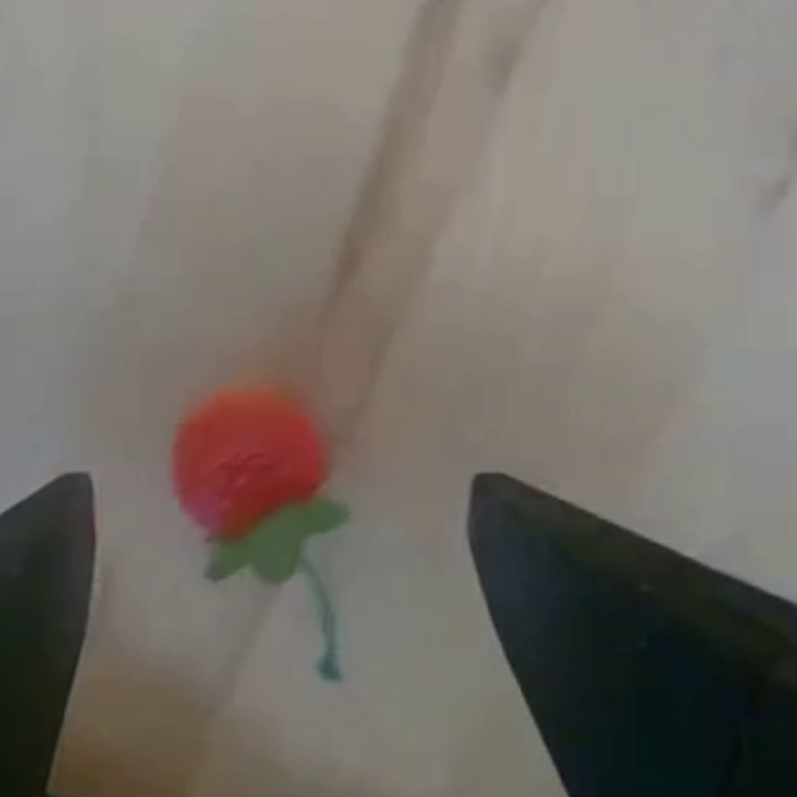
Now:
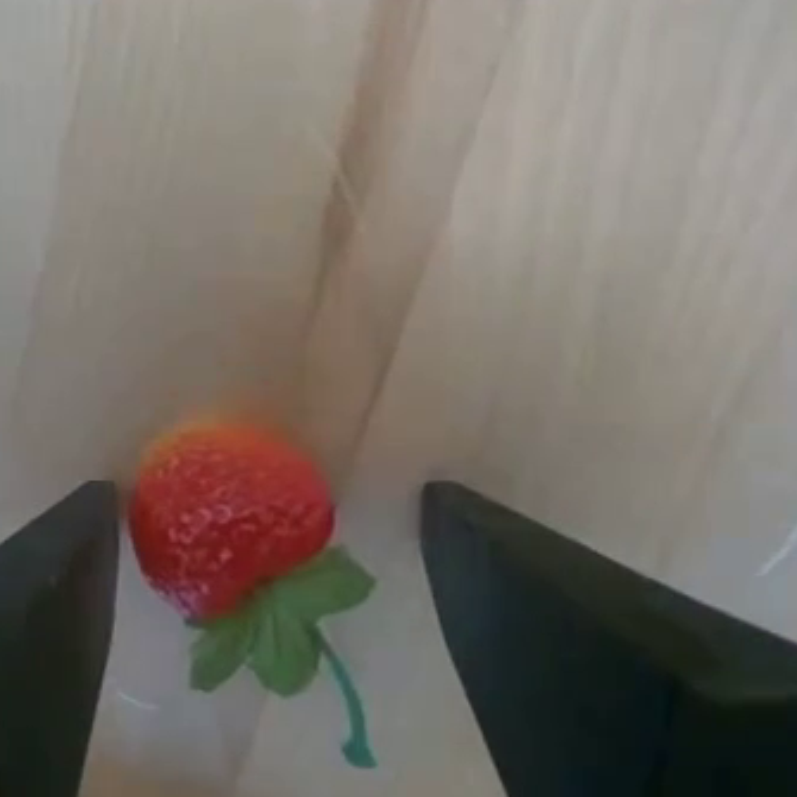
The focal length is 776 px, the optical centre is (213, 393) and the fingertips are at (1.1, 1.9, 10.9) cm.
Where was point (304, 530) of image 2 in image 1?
[303, 472]
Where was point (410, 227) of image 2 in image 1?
[406, 256]
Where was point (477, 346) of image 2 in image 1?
[454, 345]
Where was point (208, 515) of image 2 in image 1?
[229, 452]
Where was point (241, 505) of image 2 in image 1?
[256, 447]
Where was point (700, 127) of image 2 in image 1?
[632, 202]
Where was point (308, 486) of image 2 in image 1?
[309, 439]
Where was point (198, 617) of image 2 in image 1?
[215, 527]
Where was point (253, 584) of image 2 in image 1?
[259, 508]
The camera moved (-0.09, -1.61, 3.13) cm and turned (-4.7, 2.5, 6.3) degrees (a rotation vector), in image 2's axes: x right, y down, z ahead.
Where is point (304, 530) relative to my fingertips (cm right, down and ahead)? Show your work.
In image 1: (303, 472)
Lens distortion: small
Corrected for the turn = (303, 472) rotated by (4.7, -2.5, -6.3) degrees = (273, 400)
Disparity in y = 400 − 530 = -130 px
Pixels from centre = 400 − 393 = 7 px
Depth = (focal length × move down − pixels from centre × move ahead) ÷ disparity = (776 × (-1.61) − 7 × 3.13) ÷ (-130) = (-1249.36 − 21.91) ÷ (-130) = -1271.27 ÷ (-130) = 9.8 cm
Right of the camera = (x − centre x) × depth ÷ focal length = (304 − 213) × 9.8 ÷ 776 = 1.1 cm
Down from the camera = (y − centre y) × depth ÷ focal length = (530 − 393) × 9.8 ÷ 776 = 1.7 cm
From the fingertips = (right, down, depth) − fingertips = (1.1, 1.7, 9.8) − (1.1, 1.9, 10.9) = (0.0, -0.2, -1.1) cm
Between the fingers? yes
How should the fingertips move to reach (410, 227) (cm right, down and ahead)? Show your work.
In image 1: (406, 256)
Lens distortion: small
Corrected for the turn = (406, 256) rotated by (4.7, -2.5, -6.3) degrees = (354, 172)
Disparity in x = 354 − 410 = -56 px
Pixels from centre = 354 − 213 = 141 px
Depth = (focal length × move right − pixels from centre × move ahead) ÷ disparity = (776 × (-0.09) − 141 × 3.13) ÷ (-56) = (-69.84 − 441.33) ÷ (-56) = -511.17 ÷ (-56) = 9.1 cm
Right of the camera = (x − centre x) × depth ÷ focal length = (410 − 213) × 9.1 ÷ 776 = 2.3 cm
Down from the camera = (y − centre y) × depth ÷ focal length = (227 − 393) × 9.1 ÷ 776 = -1.9 cm
From the fingertips = (right, down, depth) − fingertips = (2.3, -1.9, 9.1) − (1.1, 1.9, 10.9) = (1.2, -3.8, -1.8) cm
Between the fingers? no
